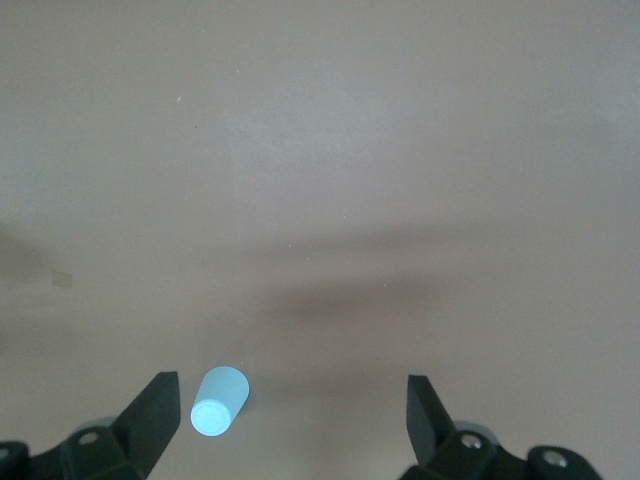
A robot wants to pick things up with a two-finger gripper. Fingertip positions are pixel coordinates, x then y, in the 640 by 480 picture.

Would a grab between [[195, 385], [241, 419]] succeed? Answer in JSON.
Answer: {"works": true}

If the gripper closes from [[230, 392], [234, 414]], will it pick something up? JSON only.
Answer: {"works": false, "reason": "too_narrow"}

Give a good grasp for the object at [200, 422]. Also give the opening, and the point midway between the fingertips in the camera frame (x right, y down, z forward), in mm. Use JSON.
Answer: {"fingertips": [[190, 393], [243, 416]], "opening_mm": 82, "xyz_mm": [-151, 234, 551]}

